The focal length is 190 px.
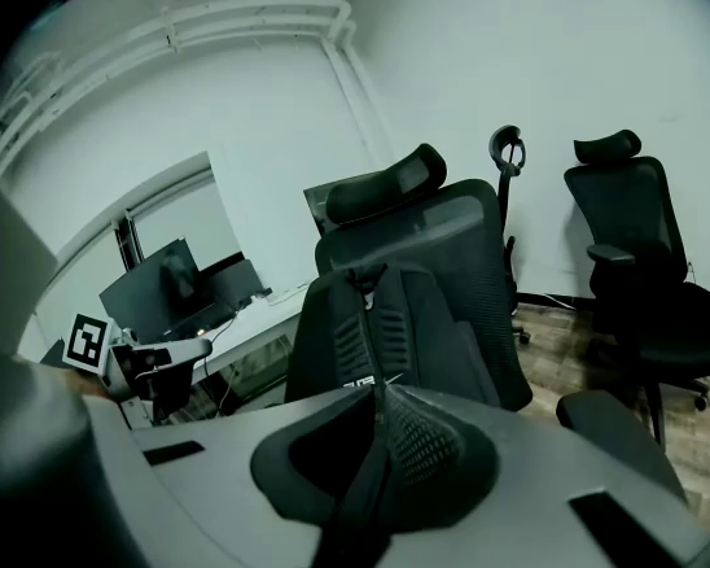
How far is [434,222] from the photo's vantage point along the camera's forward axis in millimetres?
461

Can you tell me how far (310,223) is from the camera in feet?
4.347

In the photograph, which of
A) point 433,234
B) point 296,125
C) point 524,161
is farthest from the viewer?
point 296,125

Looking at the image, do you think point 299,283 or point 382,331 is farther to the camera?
point 299,283

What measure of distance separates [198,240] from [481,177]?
2044mm

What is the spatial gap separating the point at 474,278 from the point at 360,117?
173.8 cm

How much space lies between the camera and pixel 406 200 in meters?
0.519

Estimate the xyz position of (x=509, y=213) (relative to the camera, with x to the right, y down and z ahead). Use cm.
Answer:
(106.2, -50.4, 108.0)

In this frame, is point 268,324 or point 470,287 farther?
point 268,324

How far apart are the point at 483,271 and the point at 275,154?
58.05 inches

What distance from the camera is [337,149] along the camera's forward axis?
1.370 m

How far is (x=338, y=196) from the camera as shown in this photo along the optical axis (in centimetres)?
59.9

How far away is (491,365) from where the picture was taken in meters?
0.357

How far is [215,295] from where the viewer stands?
1.015 meters

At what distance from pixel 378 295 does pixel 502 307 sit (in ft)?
0.876

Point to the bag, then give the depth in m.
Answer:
(384, 330), 0.360 m

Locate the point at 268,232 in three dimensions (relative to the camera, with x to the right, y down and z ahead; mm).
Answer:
(-565, -332, 1232)

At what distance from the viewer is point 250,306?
3.208 ft
